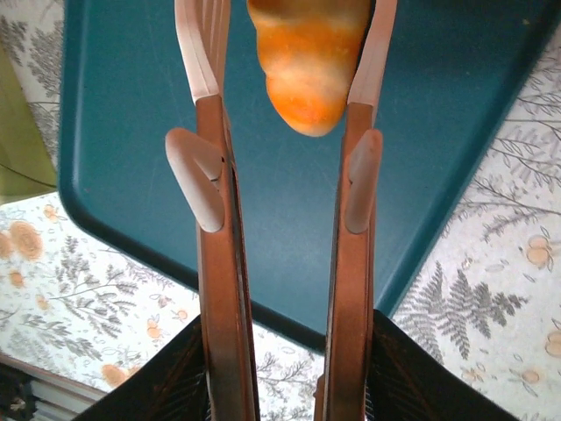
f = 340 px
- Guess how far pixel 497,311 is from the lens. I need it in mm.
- 200 mm
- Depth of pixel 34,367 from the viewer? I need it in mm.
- 385 mm
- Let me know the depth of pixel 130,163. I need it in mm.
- 251 mm
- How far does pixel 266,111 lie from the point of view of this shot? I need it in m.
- 0.205 m
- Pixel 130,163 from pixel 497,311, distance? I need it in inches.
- 10.3 in
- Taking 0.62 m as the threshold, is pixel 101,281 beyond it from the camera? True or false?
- false
